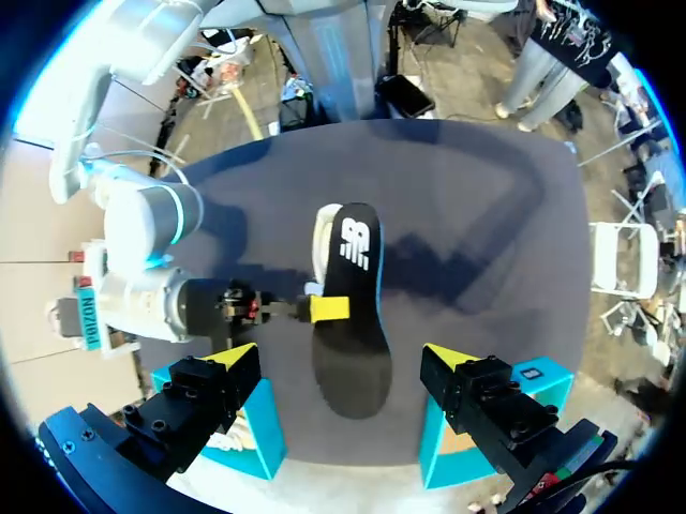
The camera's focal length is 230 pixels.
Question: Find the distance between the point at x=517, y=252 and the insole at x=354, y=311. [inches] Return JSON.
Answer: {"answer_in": 18.0}

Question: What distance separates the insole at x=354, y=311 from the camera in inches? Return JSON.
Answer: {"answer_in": 9.1}

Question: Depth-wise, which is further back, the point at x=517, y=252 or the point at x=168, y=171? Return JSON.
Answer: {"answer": "point at x=168, y=171"}

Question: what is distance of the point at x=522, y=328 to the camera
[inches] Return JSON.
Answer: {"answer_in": 16.5}

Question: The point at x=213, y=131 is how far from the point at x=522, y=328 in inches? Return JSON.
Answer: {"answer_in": 87.4}

